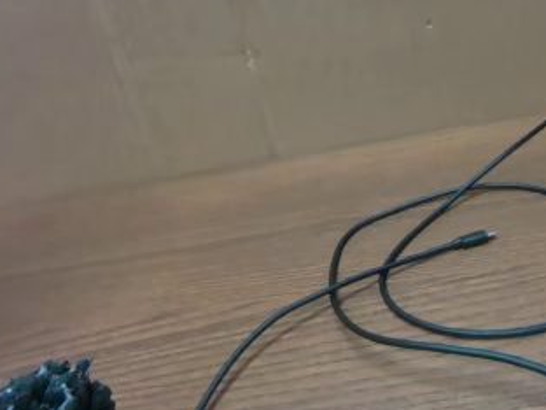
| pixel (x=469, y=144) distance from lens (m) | 0.544 |
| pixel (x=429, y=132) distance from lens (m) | 0.598 |
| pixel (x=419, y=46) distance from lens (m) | 0.561 |
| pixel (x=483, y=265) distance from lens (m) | 0.380 |
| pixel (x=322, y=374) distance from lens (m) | 0.343 |
